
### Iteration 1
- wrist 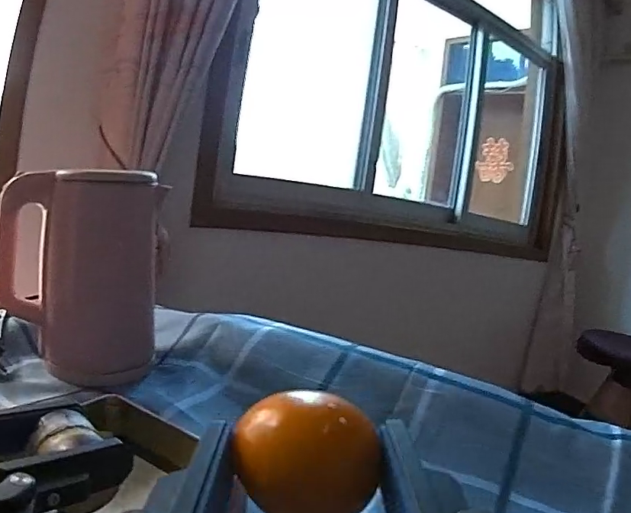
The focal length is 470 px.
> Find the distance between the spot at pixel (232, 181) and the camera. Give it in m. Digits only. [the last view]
1.36

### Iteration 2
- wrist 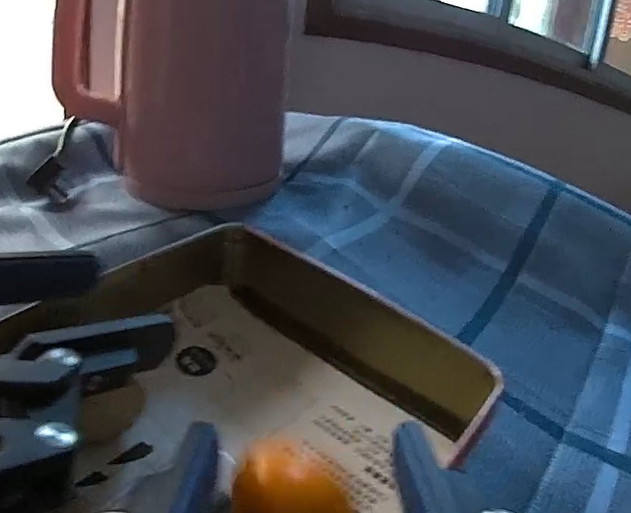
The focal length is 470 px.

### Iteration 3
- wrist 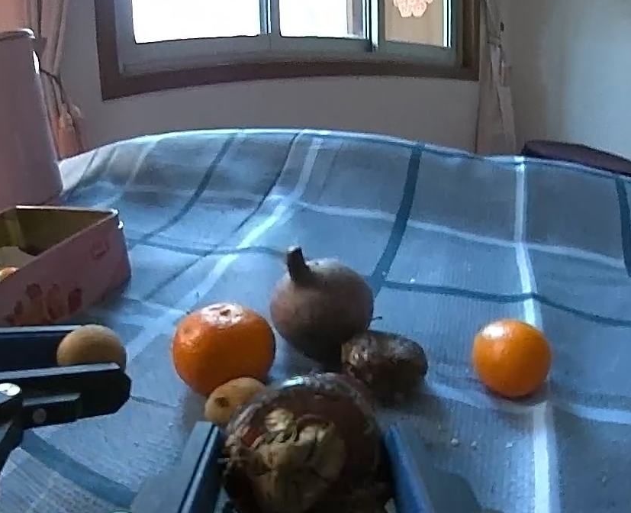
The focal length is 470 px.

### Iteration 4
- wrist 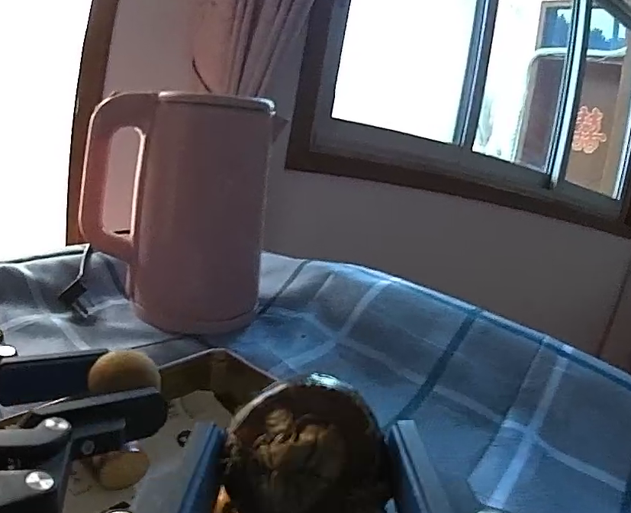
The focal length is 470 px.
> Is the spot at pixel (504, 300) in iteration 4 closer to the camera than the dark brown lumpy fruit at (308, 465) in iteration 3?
No.

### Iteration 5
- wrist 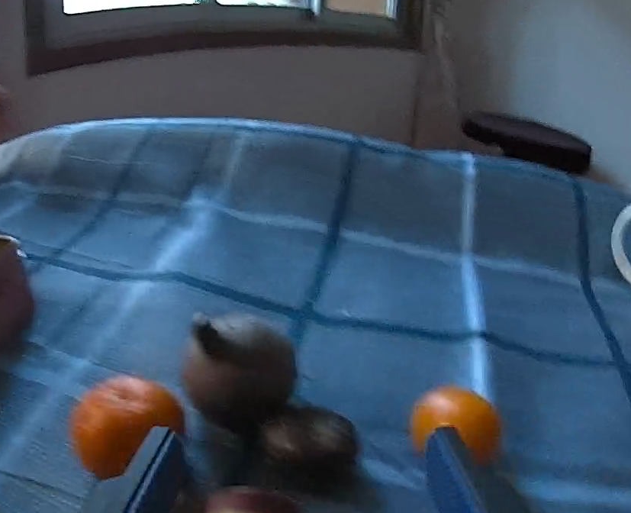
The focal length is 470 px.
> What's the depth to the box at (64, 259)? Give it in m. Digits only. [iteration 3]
0.26
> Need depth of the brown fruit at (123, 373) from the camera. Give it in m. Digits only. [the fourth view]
0.15

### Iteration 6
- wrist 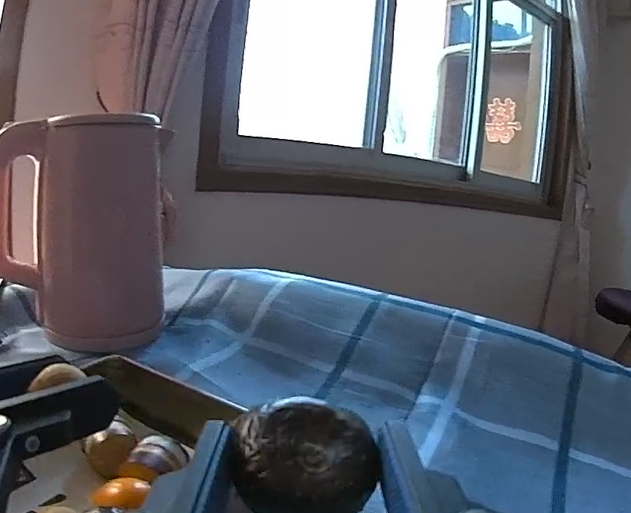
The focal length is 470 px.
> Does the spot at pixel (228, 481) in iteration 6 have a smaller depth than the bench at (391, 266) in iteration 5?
Yes.
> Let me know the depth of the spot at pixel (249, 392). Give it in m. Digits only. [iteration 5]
0.18
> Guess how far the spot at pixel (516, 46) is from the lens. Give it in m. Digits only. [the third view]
2.32
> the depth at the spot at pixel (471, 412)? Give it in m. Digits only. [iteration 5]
0.17
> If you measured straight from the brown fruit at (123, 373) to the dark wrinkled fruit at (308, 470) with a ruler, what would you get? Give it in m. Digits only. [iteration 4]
0.09
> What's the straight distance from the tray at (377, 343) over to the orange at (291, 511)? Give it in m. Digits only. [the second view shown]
0.10
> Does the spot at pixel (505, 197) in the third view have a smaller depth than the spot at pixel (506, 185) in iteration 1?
Yes.
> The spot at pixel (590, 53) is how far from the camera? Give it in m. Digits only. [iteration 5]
1.91
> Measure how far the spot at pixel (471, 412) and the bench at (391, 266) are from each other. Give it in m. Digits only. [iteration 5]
0.17
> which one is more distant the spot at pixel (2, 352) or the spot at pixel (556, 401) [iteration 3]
spot at pixel (556, 401)
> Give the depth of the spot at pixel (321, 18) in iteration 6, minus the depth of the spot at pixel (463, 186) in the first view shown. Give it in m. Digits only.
-0.53
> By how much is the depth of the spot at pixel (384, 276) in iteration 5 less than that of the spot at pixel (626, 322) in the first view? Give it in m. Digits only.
1.82
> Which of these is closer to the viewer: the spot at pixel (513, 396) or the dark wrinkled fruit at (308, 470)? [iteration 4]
dark wrinkled fruit at (308, 470)
